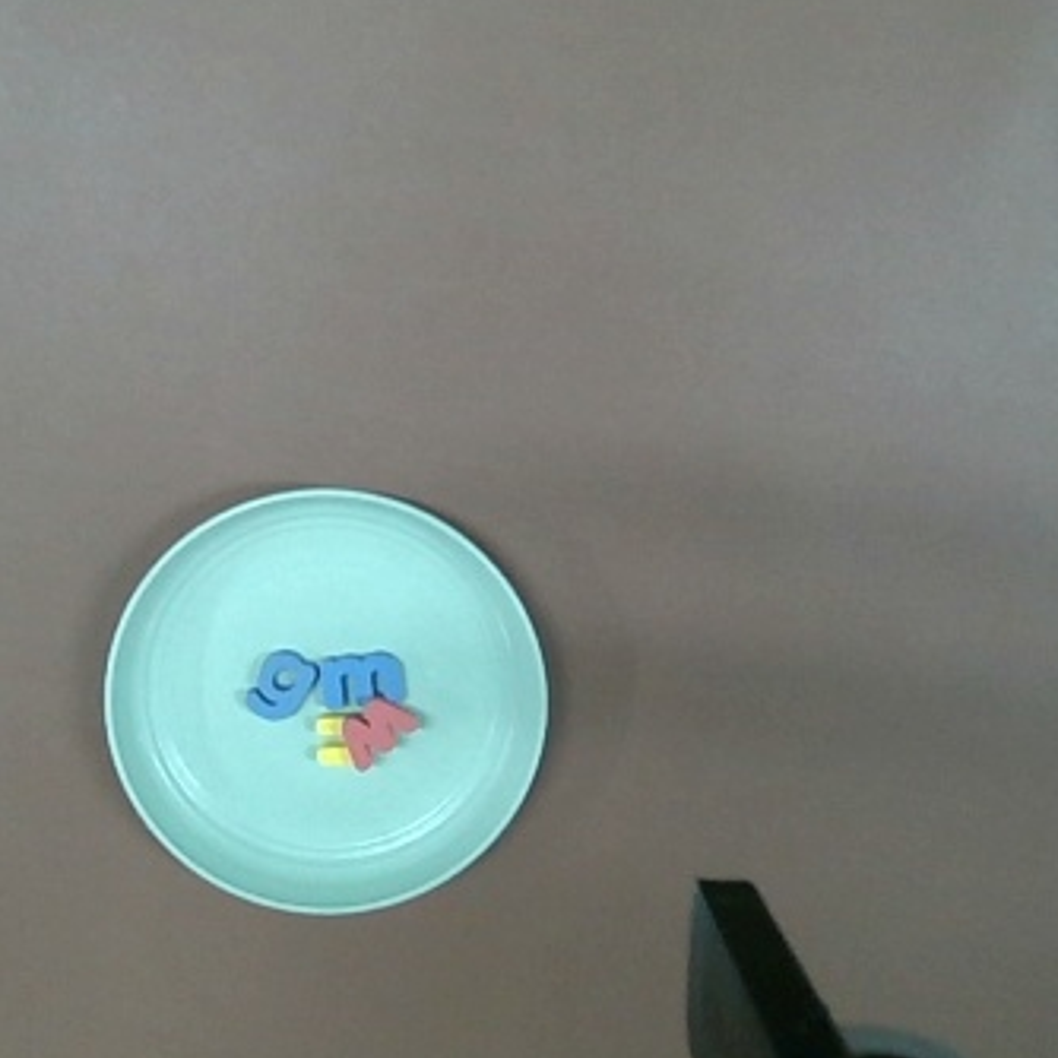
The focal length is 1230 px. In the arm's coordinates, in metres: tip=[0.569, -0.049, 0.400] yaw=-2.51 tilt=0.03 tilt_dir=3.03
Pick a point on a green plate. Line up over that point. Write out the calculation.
Green plate: pixel (296, 812)
Spot straight below the gripper: (371, 522)
Error right in the picture ≈ -0.039 m
Error up in the picture ≈ -0.139 m
Picture right, in the arm's axes = (cos(yaw), sin(yaw)) = (cos(-2.51), sin(-2.51)) = (-0.807, -0.590)
Picture up, in the arm's axes = (-sin(yaw), cos(yaw)) = (0.590, -0.807)
Move = error right × picture right + error up × picture up = -0.039 × (-0.807, -0.590) + (-0.139) × (0.590, -0.807) = (-0.051, 0.135) m
New position = tip + move = (0.569, -0.049) + (-0.051, 0.135) = (0.518, 0.086) m
Length of the move = √((-0.051)² + 0.135²) = 0.144 m
Lined up to begin with (within 0.02 m)? 0.144 ≥ 0.02, so no
